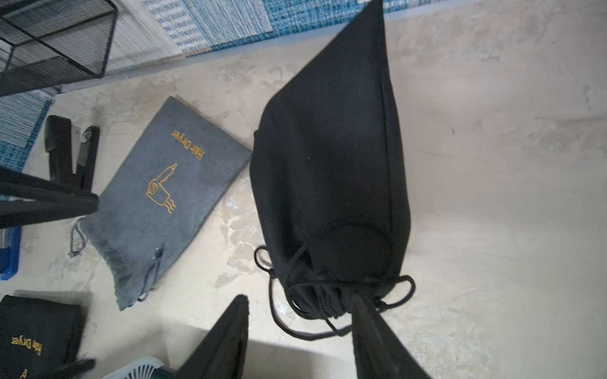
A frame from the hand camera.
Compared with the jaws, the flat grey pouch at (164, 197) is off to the left.
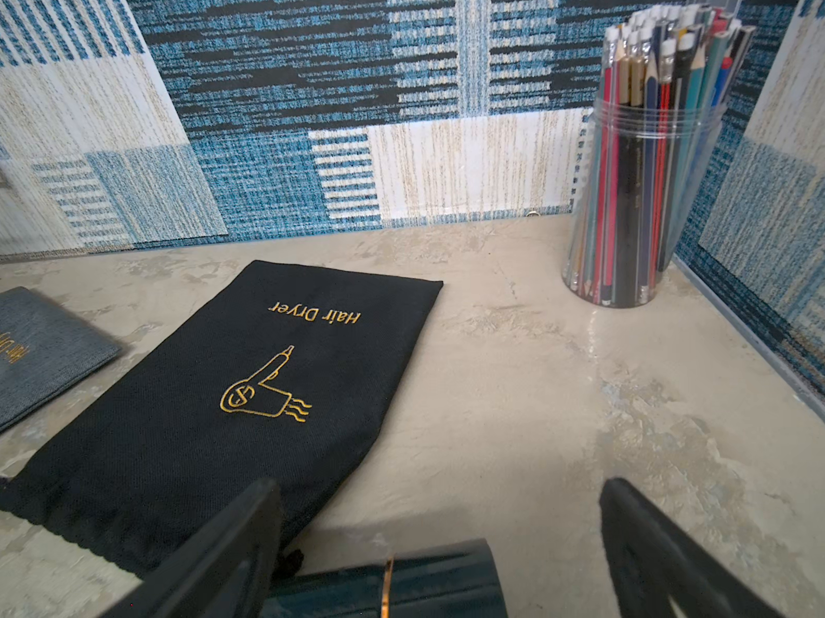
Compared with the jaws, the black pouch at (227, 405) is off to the left.
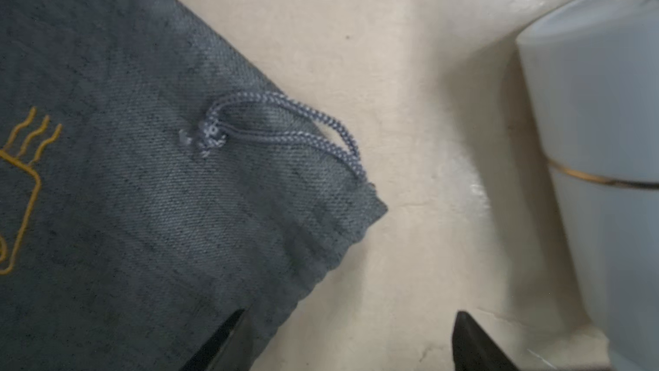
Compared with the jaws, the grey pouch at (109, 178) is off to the left.
